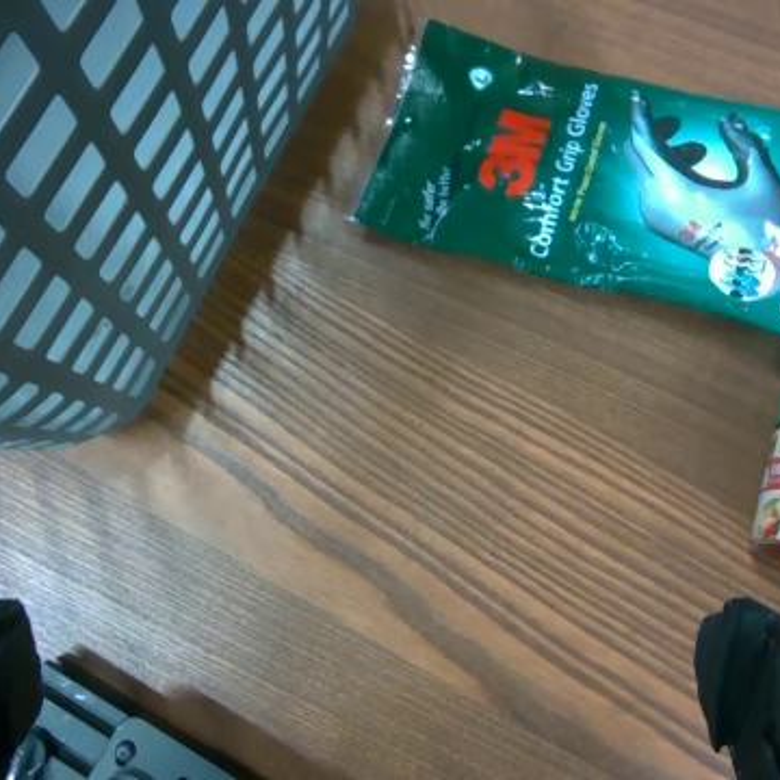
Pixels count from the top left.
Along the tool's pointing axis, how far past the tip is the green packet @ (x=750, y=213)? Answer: 30.1cm
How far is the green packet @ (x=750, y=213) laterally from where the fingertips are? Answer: Right: 19.6cm
